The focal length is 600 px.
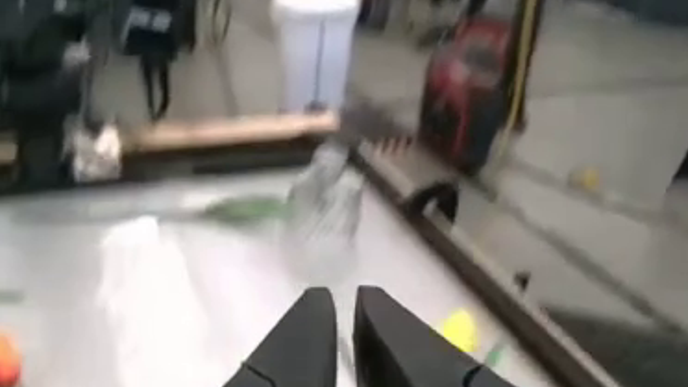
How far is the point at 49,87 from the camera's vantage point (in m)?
0.583

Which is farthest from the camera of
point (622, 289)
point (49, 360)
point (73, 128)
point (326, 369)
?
point (622, 289)

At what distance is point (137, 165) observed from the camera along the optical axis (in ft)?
2.321

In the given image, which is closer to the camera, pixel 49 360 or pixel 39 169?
pixel 49 360

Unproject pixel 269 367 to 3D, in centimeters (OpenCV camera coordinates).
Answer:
(-0.9, 2.1, 7.2)

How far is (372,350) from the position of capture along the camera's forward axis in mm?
84

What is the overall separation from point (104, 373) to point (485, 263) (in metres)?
0.357

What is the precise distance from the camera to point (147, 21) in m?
0.451

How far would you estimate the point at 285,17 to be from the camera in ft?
10.285

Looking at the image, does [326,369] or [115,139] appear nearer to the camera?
[326,369]

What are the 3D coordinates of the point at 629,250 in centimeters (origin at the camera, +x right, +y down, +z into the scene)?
(118.4, 24.2, 260.6)

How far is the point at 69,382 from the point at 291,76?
2.995 m

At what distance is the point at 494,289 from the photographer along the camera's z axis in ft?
1.812

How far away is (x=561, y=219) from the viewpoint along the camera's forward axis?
280.3cm

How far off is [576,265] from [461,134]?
0.886m

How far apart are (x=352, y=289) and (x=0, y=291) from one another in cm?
31.1

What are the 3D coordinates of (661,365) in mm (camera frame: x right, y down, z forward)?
(452, 248, 892)

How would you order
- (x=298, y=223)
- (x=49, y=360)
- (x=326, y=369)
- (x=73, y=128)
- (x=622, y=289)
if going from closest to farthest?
1. (x=326, y=369)
2. (x=49, y=360)
3. (x=298, y=223)
4. (x=73, y=128)
5. (x=622, y=289)

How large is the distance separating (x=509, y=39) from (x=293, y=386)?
3459 millimetres

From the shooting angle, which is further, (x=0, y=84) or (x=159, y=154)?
(x=159, y=154)

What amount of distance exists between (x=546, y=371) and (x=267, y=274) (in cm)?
25.2

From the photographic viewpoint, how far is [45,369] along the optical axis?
42.1 centimetres

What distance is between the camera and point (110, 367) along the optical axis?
1.412ft
